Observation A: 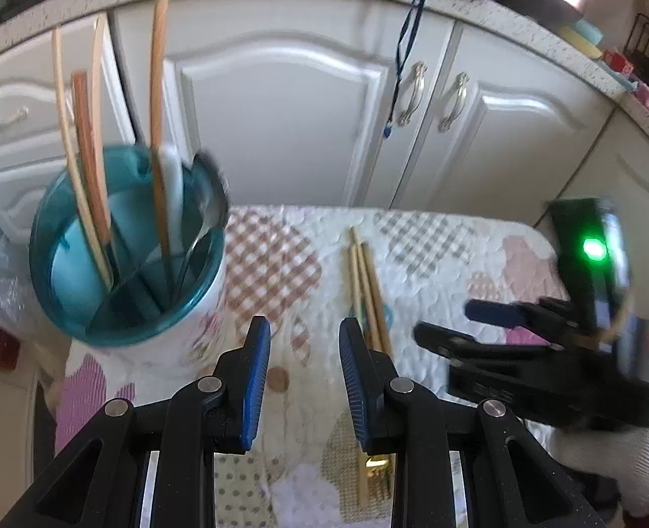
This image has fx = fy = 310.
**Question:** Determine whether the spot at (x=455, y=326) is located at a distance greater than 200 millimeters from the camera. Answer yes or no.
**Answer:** Yes

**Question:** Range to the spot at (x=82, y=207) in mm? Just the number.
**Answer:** 152

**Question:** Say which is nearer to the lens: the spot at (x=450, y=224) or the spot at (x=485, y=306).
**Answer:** spot at (x=485, y=306)

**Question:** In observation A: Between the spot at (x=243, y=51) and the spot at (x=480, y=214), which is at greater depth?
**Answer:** spot at (x=480, y=214)

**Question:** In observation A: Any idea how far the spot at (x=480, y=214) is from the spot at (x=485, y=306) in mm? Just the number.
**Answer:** 486

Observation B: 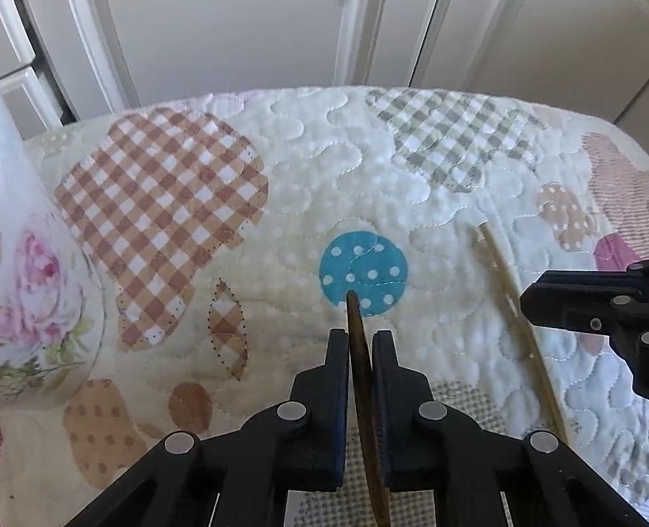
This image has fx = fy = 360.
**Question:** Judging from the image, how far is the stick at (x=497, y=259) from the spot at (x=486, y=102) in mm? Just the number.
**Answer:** 128

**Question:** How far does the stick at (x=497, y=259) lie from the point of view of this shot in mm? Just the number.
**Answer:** 175

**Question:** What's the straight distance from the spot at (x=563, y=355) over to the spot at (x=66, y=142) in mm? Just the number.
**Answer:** 329

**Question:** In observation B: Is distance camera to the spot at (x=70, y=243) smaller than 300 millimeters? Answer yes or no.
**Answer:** Yes

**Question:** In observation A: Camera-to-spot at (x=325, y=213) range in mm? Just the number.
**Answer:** 339

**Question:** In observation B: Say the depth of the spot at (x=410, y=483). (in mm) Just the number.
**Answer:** 67

